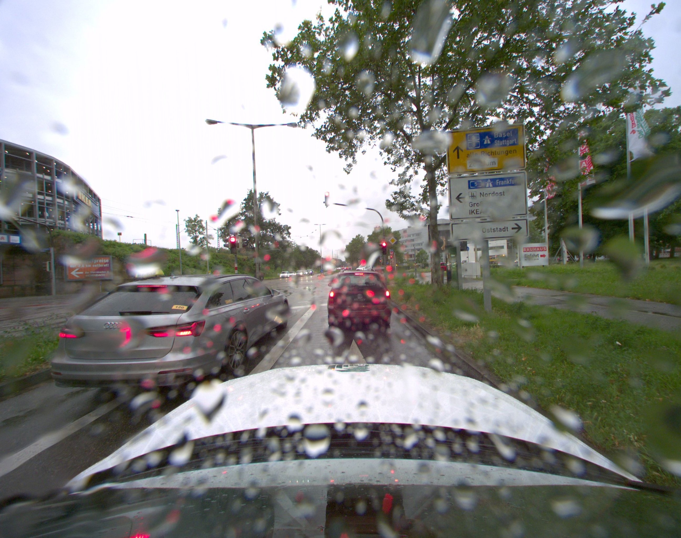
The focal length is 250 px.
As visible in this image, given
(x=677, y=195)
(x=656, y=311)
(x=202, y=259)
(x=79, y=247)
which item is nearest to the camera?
(x=656, y=311)

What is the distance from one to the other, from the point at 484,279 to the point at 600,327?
16432mm

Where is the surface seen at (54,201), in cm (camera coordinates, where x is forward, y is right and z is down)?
(5675, -6477, -1457)

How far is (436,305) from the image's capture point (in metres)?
8.25

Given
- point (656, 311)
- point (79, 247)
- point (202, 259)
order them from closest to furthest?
point (656, 311)
point (79, 247)
point (202, 259)

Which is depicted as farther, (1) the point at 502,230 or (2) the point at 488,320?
(1) the point at 502,230

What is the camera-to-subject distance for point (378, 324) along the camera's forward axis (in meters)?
6.17

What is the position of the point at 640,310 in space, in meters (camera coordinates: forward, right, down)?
(6.81, 7.89, 1.13)

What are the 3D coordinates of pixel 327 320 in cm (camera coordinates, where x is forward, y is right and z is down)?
(617, -43, 126)

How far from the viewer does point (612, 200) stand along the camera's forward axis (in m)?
30.7

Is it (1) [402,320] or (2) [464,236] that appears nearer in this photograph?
(2) [464,236]

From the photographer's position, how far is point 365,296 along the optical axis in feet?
20.3

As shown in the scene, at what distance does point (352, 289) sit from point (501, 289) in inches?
395

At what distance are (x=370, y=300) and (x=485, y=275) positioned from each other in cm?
1970

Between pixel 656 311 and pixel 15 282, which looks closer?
pixel 656 311

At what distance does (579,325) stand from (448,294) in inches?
215

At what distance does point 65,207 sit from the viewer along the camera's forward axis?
60237mm

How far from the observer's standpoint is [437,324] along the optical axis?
23.0 feet

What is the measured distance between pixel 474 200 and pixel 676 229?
6674 mm

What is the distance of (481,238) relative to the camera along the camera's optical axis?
6722 mm

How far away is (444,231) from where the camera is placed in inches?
272

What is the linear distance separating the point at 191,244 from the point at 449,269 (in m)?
50.0

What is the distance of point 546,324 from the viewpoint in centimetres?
512
